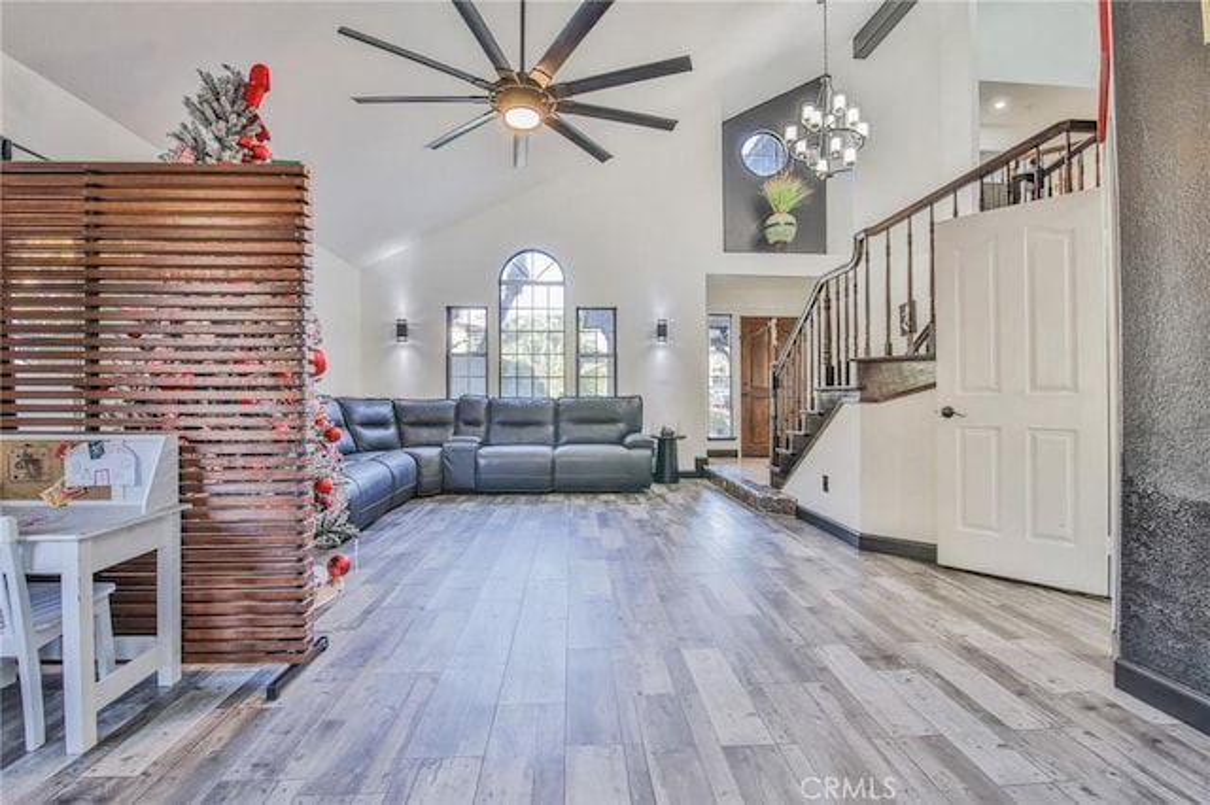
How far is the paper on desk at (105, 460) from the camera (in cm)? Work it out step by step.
Edge pixels: (63, 463), (138, 463)
Actual size ≈ 23.5 cm
Size in the image = 138 − 63 = 75 px
Focal length ≈ 540 px
Depth = focal length × actual size / size in the image = 540 × 23.5 / 75 = 169.2 cm
